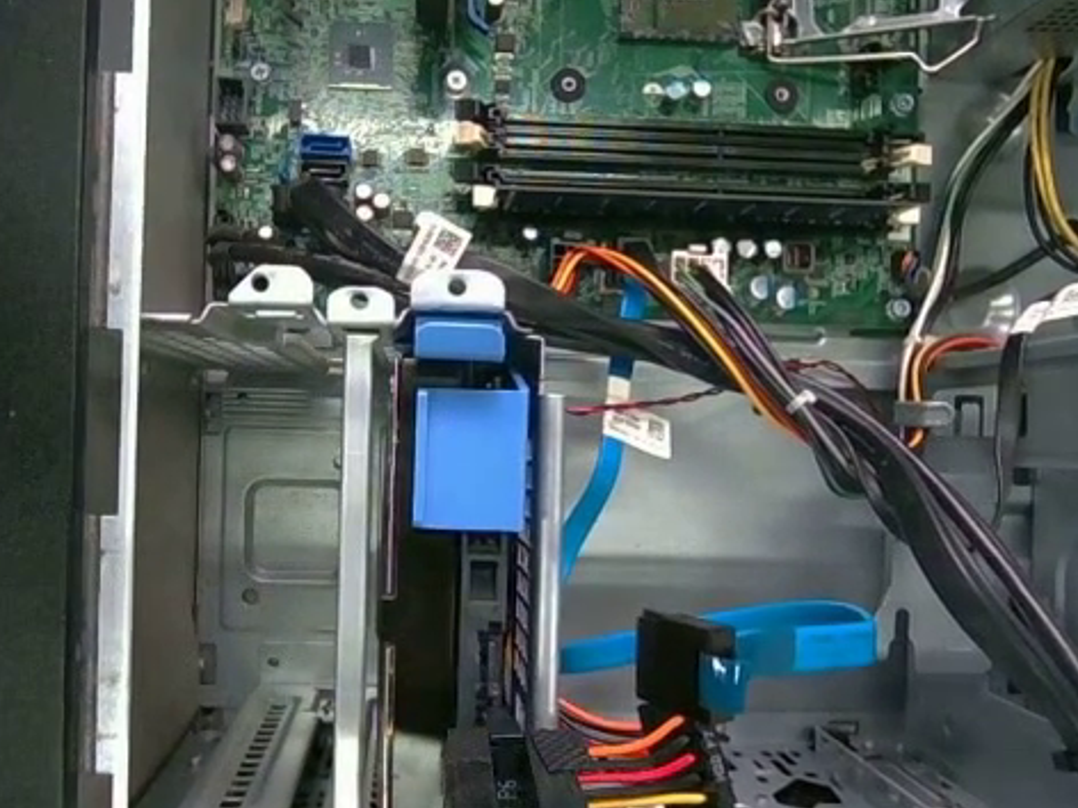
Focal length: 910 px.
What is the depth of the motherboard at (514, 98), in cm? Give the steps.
True span ≈ 24.3 cm
Edge pixels: (215, 98), (916, 98)
Span in pixels = 916 - 215 = 701 px
Depth = focal length × true span / span in pixels = 910 × 24.3 / 701 = 31.5 cm
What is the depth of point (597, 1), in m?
0.314
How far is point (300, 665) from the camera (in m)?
0.317
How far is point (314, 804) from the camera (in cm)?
23.5
